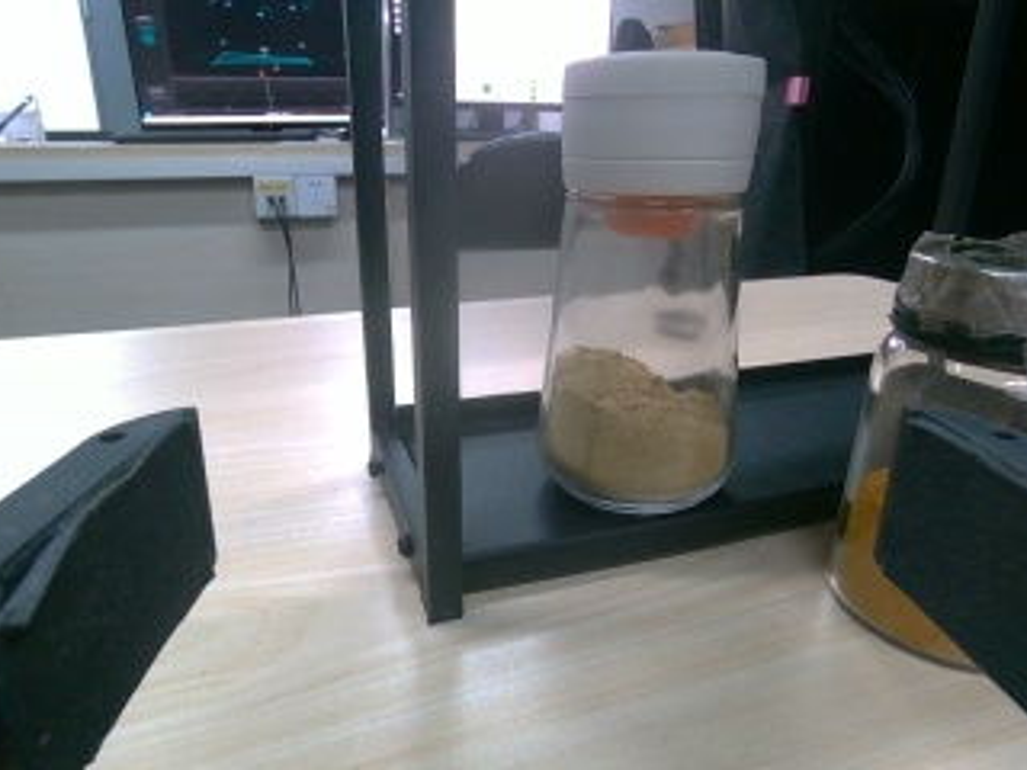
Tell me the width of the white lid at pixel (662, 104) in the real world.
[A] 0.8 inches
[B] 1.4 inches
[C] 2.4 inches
[B]
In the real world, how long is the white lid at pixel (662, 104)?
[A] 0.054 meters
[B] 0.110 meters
[A]
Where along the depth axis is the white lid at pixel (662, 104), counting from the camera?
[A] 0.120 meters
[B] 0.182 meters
[B]
